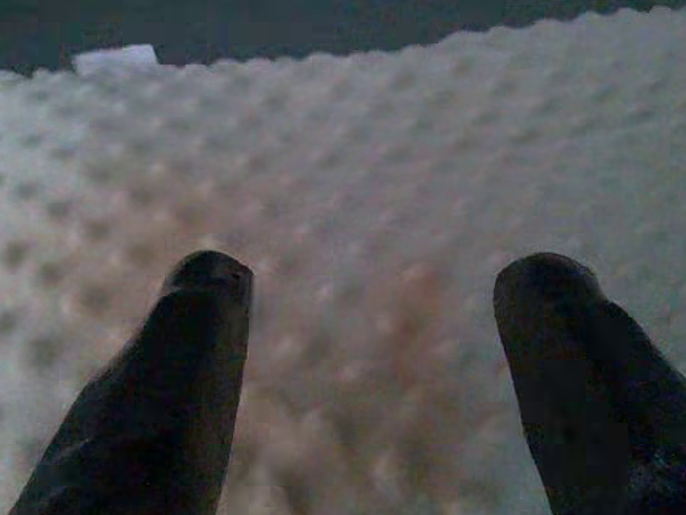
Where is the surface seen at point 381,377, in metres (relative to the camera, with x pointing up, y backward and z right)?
(-0.027, -0.124, 0.009)

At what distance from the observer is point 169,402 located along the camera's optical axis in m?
0.064

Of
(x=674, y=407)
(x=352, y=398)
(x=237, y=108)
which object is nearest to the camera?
(x=674, y=407)

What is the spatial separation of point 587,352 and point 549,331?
1.1 centimetres

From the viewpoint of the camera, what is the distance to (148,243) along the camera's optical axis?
0.493 feet

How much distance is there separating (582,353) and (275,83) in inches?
6.05

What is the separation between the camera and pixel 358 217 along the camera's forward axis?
156 mm

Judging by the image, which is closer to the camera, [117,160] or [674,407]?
[674,407]

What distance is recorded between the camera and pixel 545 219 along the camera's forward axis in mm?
155

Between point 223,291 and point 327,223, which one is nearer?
point 223,291

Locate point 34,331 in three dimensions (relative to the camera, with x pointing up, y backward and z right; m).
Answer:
(-0.018, -0.133, -0.076)

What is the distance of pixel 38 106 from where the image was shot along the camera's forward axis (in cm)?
18.7

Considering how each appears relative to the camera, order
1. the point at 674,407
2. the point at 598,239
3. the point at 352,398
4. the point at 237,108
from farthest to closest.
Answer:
the point at 237,108 > the point at 598,239 > the point at 352,398 > the point at 674,407

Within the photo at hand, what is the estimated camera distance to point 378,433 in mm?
115

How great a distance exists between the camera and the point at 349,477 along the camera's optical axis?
0.110 meters

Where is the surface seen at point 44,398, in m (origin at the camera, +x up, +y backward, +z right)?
(-0.032, -0.123, -0.069)

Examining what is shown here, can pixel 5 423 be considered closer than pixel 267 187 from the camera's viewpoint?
Yes

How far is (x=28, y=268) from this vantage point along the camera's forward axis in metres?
0.144

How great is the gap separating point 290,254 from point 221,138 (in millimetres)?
53

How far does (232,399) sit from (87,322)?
0.225ft

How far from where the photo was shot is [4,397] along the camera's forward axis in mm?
124

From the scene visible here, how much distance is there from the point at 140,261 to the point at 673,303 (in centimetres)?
14.1

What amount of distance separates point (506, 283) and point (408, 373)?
0.035 metres
